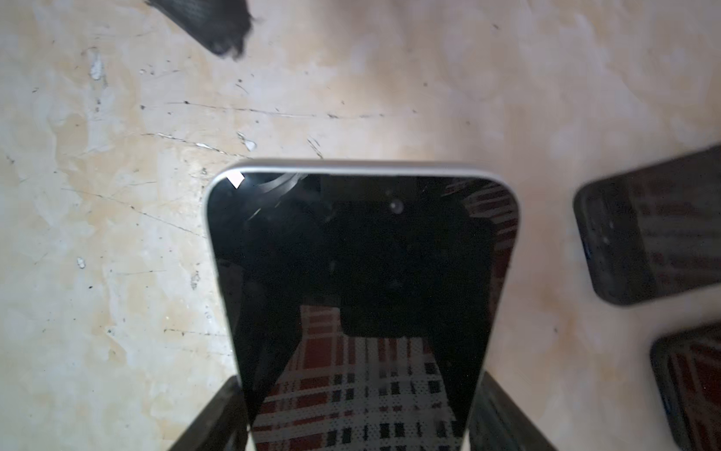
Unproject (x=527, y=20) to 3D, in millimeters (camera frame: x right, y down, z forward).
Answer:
(104, -120, 187)

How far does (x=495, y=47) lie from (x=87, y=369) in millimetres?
341

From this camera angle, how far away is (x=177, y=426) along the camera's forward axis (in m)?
0.20

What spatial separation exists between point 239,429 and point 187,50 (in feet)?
0.72

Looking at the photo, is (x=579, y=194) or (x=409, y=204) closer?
(x=409, y=204)

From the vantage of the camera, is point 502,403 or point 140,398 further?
point 140,398

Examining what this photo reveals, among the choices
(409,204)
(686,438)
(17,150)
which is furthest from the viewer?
(17,150)

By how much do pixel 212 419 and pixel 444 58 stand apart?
0.21 m

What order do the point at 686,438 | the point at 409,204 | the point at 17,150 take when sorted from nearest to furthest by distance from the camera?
the point at 409,204
the point at 686,438
the point at 17,150

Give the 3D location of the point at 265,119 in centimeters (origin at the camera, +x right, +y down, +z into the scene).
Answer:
(-6.3, -6.6, 19.4)

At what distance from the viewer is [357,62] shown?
0.19m

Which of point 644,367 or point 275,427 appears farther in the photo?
point 644,367

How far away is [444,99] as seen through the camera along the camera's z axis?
0.19 meters

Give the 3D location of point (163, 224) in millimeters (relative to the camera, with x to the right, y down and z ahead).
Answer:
(-135, 0, 197)

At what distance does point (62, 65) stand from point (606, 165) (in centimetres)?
36.6

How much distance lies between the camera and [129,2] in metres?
0.20

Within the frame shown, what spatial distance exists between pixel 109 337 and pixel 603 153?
34.7cm

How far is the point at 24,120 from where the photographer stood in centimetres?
20.1

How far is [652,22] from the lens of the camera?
0.18 m

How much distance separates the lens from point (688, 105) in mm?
183

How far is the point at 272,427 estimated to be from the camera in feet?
0.24

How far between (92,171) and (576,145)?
1.052 feet

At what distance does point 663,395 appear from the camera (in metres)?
0.18
